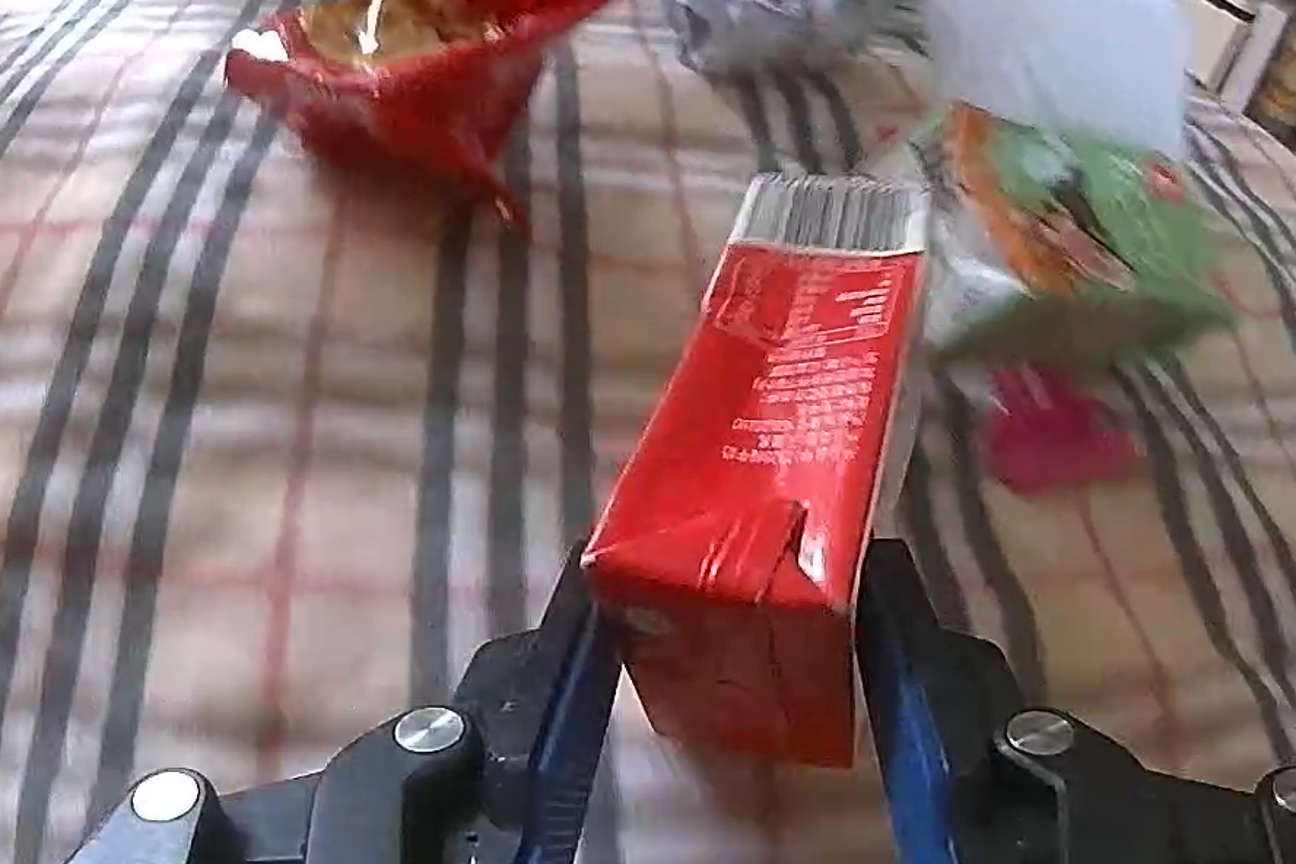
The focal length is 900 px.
Question: Suppose you trimmed away the left half of the picture. Would most of the torn red snack wrapper remain?
[1] no
[2] yes
Answer: [1] no

Question: Which side should I shove the torn red snack wrapper from, right or left, so it slides out of the frame across the more distant side edge?
[1] right
[2] left
Answer: [2] left

Question: Does hugging the left side of the frame give less or more clearance from the green drink carton located at (1067, 245) than hugging the right side?
[1] less
[2] more
Answer: [2] more

